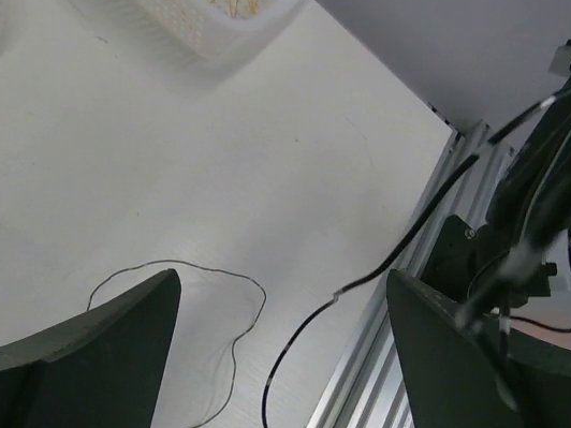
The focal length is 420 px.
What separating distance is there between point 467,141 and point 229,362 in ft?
1.702

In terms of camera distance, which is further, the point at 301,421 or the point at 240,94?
the point at 240,94

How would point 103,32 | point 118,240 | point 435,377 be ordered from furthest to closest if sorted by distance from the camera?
point 103,32 → point 118,240 → point 435,377

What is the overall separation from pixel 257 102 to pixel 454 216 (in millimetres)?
310

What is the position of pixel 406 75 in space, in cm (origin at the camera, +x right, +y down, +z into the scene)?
(19.9, -22.8, 70.2)

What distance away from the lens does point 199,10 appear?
15.97 inches

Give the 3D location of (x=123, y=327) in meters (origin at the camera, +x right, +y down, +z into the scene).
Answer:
(-0.038, 0.027, 0.098)

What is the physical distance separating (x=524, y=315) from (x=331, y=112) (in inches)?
15.27

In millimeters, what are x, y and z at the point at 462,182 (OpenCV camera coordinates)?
(262, -46, 626)

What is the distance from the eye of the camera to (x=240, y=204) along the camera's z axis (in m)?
0.459

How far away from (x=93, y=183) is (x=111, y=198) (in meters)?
0.021

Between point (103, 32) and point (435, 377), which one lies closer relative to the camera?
point (435, 377)

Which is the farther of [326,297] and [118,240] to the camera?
[326,297]

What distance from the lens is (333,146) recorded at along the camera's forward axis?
543 millimetres

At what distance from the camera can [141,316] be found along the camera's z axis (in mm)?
109

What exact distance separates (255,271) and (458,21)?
1.542ft

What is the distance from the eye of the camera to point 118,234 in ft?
1.291

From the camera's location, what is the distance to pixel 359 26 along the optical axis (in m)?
0.683

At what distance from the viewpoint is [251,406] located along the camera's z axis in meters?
0.391

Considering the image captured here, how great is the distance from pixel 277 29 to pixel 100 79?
0.813 feet

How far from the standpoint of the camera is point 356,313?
475mm

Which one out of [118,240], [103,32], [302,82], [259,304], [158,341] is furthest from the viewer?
[302,82]

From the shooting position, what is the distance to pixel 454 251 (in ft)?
1.825
